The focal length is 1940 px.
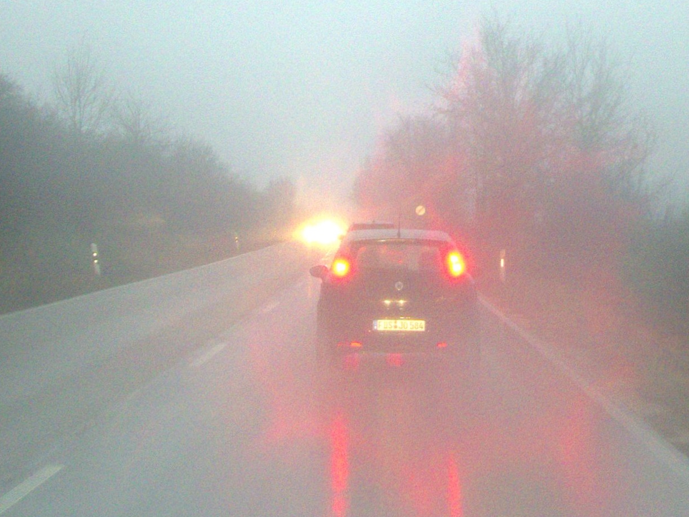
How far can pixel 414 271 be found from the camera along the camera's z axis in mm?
18599

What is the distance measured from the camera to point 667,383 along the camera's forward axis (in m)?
17.3

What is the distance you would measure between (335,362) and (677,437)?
16.4ft

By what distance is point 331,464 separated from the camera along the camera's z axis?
18.6m

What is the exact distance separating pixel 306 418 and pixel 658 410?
398 cm

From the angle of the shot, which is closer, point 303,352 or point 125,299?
point 303,352

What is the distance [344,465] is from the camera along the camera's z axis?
1858 cm

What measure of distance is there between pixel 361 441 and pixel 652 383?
2813 mm

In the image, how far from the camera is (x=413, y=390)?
61.0 ft

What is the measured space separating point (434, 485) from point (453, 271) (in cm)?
204

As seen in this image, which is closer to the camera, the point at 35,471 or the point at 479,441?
the point at 35,471

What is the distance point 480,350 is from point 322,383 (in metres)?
1.54

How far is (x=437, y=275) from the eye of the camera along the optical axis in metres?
18.6

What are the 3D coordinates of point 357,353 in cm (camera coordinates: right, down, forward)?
(13, 90, 1864)

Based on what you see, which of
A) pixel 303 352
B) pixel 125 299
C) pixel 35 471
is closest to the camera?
pixel 35 471

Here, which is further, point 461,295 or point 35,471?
point 461,295

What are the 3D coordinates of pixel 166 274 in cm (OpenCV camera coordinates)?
(-417, 36, 4556)

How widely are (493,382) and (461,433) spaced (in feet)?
1.91

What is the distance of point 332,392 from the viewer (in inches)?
731

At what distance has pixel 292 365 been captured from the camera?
18.4 meters

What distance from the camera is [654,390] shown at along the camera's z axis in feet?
56.2

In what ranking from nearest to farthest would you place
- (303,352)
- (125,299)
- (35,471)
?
(35,471) → (303,352) → (125,299)

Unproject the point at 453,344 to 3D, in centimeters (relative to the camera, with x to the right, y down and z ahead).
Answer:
(104, 82, 1852)
